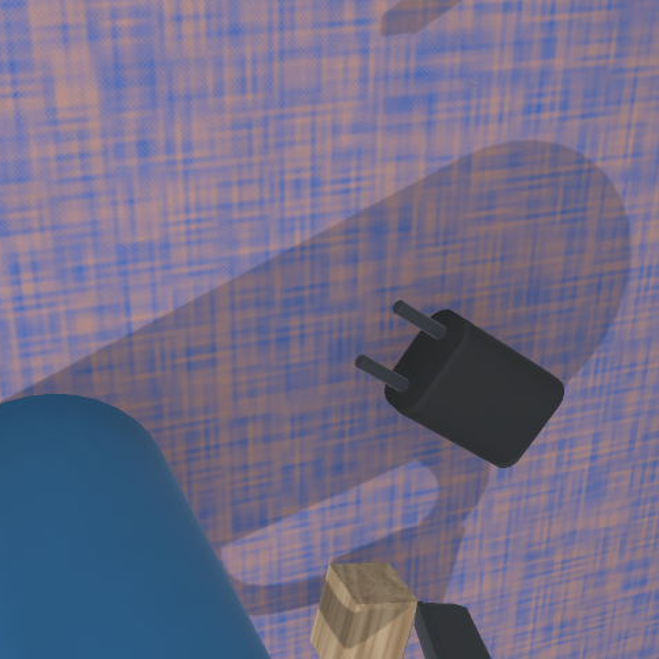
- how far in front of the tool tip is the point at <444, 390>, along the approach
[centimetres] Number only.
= 13.3
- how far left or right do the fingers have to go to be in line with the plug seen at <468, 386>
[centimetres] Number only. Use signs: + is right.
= 8.8
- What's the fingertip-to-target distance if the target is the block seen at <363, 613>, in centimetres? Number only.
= 17.1
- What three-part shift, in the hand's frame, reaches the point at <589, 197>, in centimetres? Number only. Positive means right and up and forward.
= [12.9, 1.7, 16.8]
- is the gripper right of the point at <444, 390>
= No
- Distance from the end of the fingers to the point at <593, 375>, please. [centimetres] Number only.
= 22.6
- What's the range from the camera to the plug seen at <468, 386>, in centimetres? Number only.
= 29.3
